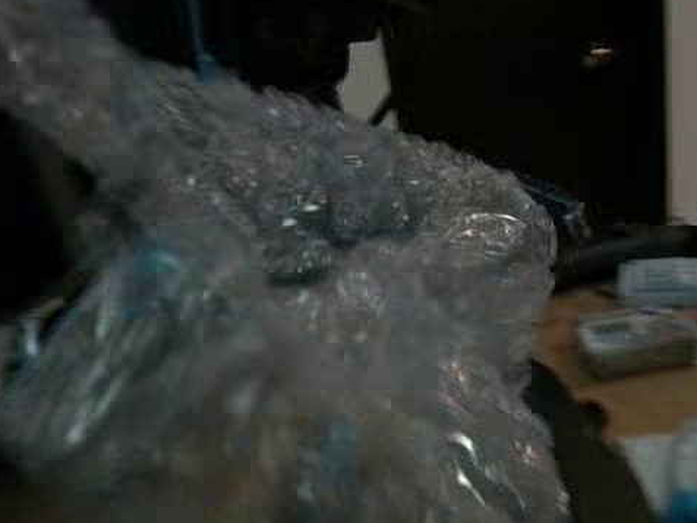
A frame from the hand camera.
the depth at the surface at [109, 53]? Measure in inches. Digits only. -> 4.4
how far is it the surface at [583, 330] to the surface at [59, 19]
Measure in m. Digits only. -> 0.442
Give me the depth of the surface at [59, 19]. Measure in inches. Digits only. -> 4.2
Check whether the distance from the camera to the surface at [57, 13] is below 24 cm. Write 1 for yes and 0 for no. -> 1
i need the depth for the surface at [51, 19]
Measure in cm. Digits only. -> 10.7
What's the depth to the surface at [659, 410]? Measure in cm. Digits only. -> 37.9
